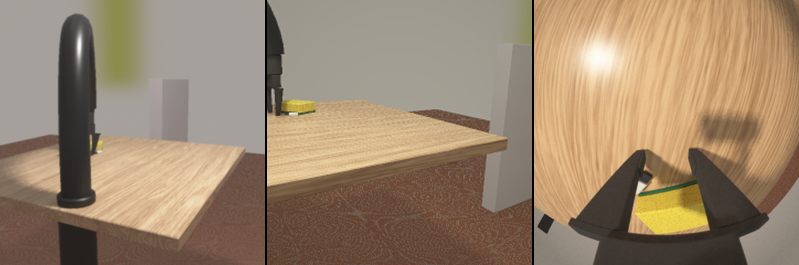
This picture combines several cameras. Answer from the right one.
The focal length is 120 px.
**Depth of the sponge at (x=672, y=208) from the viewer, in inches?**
4.2

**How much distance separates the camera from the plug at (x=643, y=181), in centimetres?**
12.4

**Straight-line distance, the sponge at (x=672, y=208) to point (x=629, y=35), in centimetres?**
16.8

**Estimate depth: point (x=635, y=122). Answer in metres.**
0.106

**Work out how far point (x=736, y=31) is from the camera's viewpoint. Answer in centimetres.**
7.5

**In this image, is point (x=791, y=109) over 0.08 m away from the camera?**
yes

